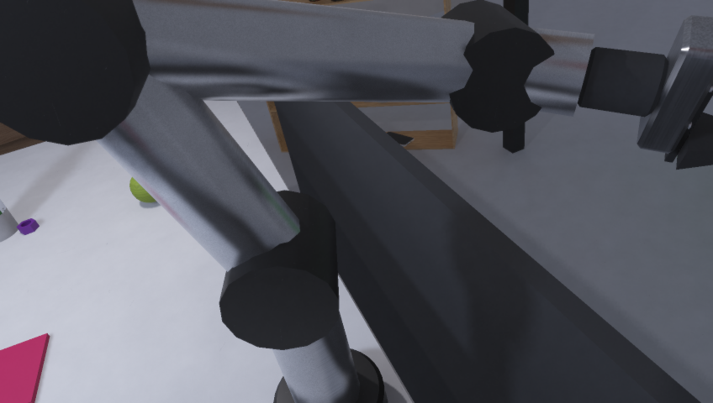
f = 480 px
pixel 169,2 depth: 243 millimetres
camera-nearest of pixel 250,249 and the nut seen at 28,226: pixel 250,249
front-most of pixel 482,0, pixel 138,186: pixel 482,0
pixel 482,0 → the nut seen at 28,226 length: 791 millimetres
pixel 357,384 camera range: 419 millimetres
pixel 458,173 depth (from camera): 1989 millimetres
depth to pixel 604,275: 1425 millimetres
